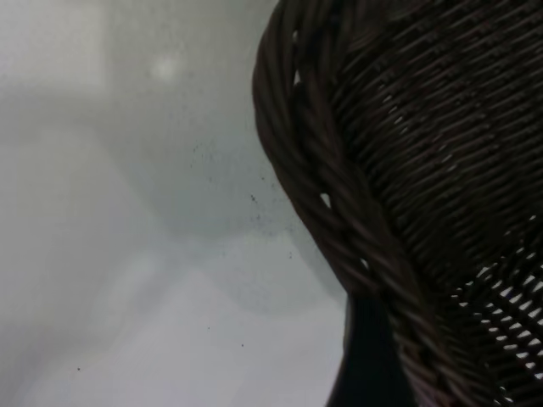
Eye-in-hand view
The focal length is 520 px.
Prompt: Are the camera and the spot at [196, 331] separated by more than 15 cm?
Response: Yes.

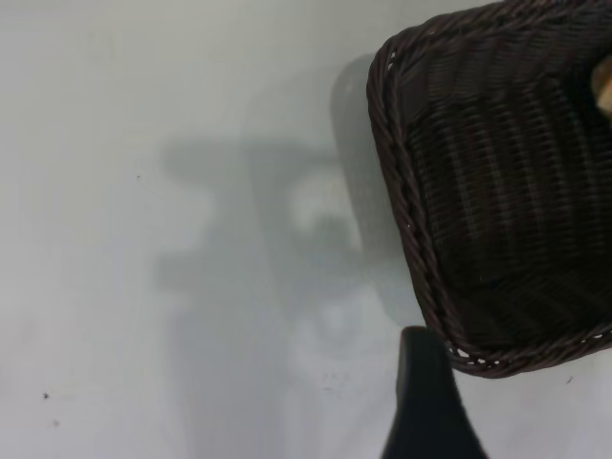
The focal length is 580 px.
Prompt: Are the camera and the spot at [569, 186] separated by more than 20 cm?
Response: Yes.

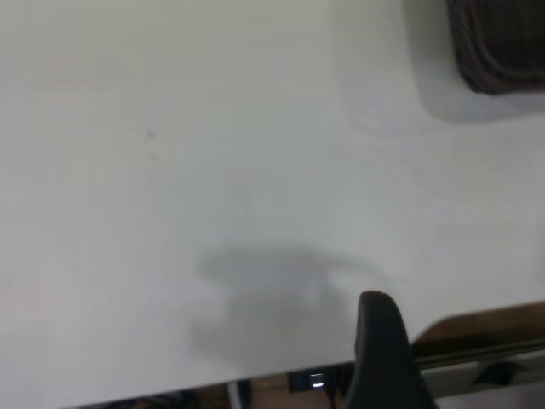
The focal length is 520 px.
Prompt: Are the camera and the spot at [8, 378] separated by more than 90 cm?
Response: No.

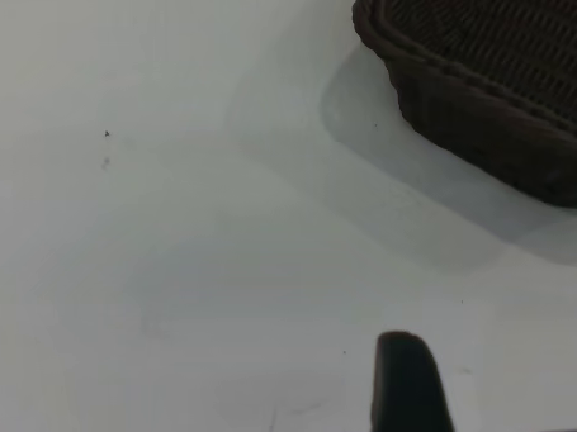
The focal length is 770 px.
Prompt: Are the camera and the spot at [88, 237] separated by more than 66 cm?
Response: No.

